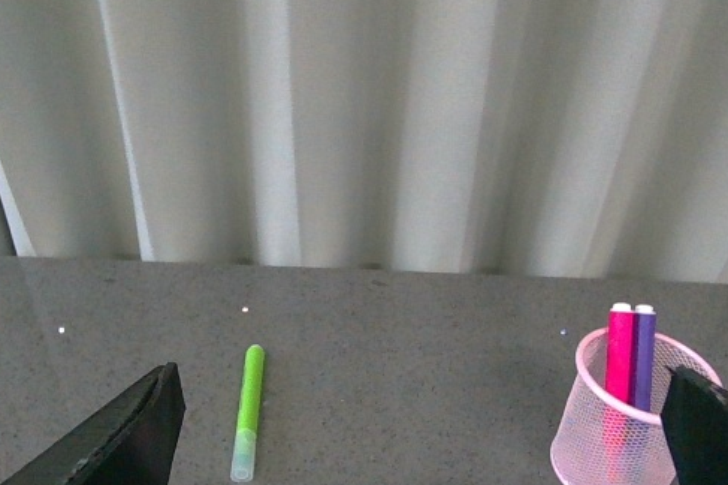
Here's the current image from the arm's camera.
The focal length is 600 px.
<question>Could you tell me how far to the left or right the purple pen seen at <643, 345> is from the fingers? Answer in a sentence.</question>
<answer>The lateral move that lines the hand up with the purple pen seen at <643, 345> is 6.8 in right.</answer>
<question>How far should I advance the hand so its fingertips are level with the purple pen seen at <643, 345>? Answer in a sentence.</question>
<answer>Ignoring sideways offset, the purple pen seen at <643, 345> is ahead of the fingertips along the approach axis by 8.9 in.</answer>
